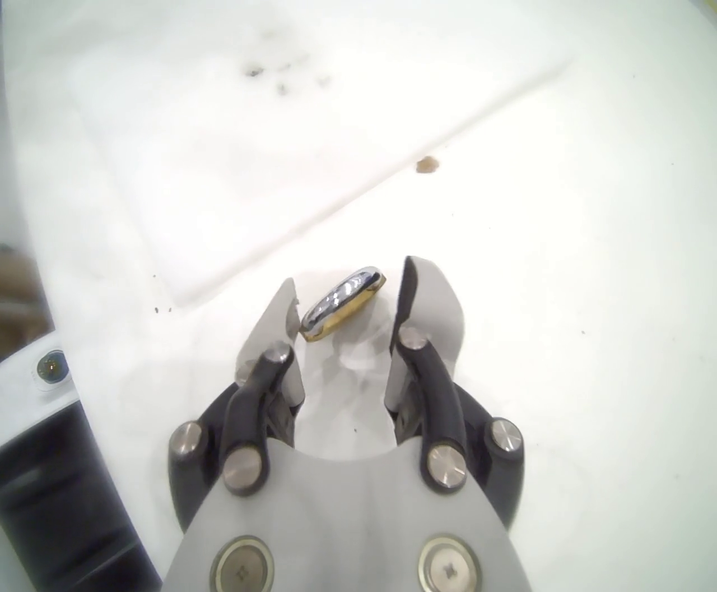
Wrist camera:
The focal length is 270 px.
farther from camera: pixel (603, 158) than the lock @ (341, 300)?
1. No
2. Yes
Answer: 2
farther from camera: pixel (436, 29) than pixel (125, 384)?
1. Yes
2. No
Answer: 1
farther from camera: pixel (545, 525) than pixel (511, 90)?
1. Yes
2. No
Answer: 2
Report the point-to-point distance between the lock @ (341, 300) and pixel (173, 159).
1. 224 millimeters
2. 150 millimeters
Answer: 2
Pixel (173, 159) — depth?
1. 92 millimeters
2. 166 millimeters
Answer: 2
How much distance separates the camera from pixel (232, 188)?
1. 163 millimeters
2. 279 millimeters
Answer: 1
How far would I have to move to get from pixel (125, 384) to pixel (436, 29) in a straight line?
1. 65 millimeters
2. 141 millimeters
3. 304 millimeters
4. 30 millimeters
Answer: 3
